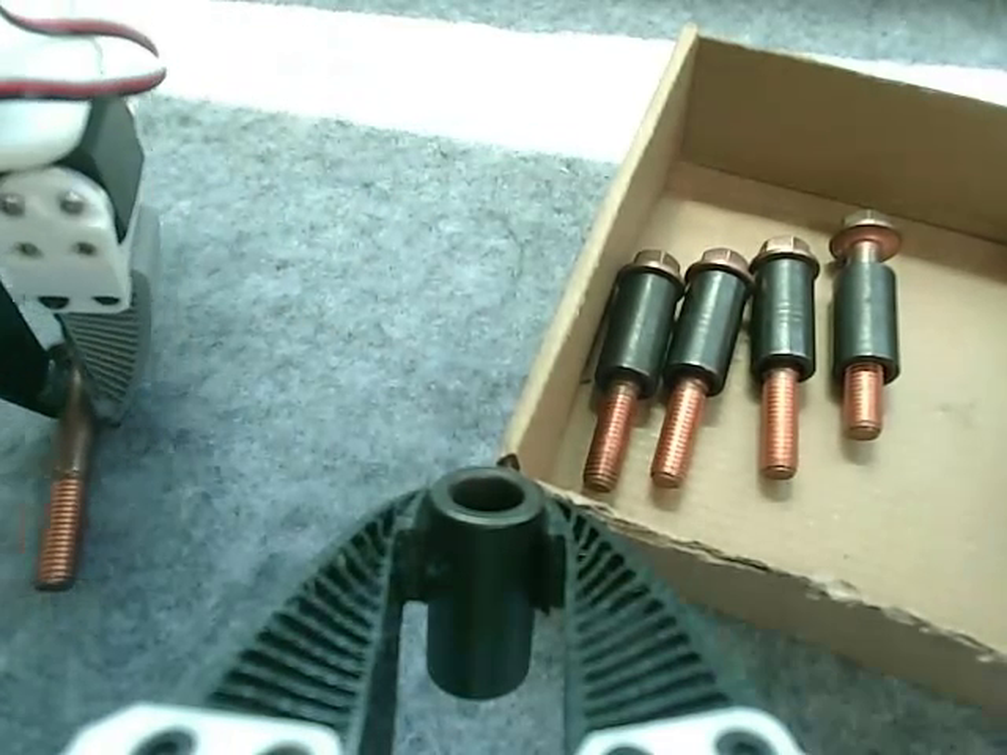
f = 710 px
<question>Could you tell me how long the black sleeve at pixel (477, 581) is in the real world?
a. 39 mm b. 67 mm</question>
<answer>a</answer>
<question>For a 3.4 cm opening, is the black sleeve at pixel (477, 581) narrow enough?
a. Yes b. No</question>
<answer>a</answer>
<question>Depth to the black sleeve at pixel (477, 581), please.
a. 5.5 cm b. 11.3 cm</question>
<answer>b</answer>
